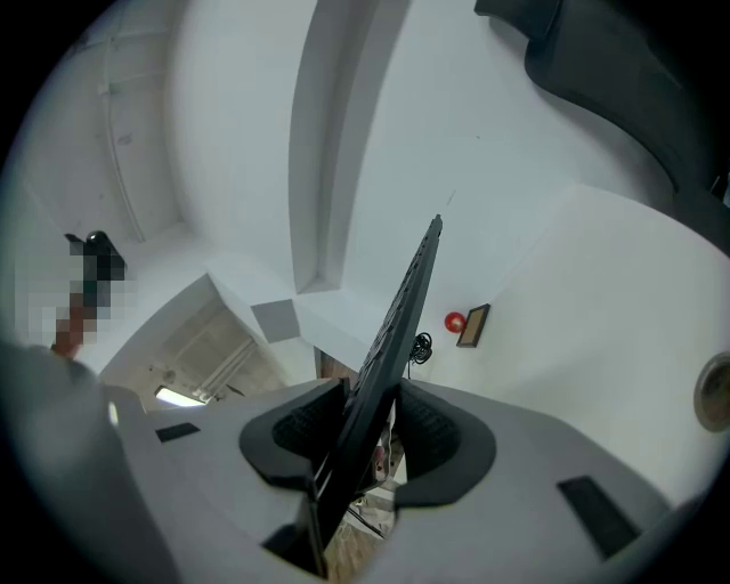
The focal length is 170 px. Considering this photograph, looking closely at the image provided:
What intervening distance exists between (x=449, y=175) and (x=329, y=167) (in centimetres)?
34.9

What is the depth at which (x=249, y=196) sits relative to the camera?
53.4cm

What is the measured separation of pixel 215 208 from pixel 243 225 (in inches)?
7.14

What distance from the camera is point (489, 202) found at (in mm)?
346

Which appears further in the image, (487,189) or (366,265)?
(366,265)

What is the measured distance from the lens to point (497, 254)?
16.00 inches

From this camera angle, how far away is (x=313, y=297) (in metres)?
0.768

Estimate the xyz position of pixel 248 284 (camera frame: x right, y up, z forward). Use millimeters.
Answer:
(-588, 34, 755)

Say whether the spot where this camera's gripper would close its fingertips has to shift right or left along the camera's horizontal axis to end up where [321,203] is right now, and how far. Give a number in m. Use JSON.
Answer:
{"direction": "left", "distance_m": 0.151}

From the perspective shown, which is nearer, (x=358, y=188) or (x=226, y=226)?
(x=358, y=188)

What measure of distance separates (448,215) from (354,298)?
50.4cm

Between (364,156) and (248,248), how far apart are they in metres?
0.605

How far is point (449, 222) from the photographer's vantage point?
0.424m

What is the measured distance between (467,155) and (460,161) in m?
0.022

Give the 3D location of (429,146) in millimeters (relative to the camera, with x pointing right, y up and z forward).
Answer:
(149, 348, 330)

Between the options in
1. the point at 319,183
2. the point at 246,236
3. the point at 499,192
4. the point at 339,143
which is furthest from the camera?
the point at 246,236

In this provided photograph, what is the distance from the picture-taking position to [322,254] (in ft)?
2.259

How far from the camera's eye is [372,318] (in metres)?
0.764

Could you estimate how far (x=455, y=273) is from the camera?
19.61 inches

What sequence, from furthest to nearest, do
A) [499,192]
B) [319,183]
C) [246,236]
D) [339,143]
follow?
[246,236] → [319,183] → [339,143] → [499,192]

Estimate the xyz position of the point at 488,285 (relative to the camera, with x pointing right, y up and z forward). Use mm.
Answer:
(374, 18, 468)

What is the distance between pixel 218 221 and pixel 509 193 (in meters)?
1.036

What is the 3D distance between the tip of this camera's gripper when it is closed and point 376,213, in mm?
485

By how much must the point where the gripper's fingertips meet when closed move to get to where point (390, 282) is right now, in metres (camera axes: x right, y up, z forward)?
(0.094, 0.087, 0.526)

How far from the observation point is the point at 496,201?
337 millimetres

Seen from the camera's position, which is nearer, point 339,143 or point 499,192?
point 499,192
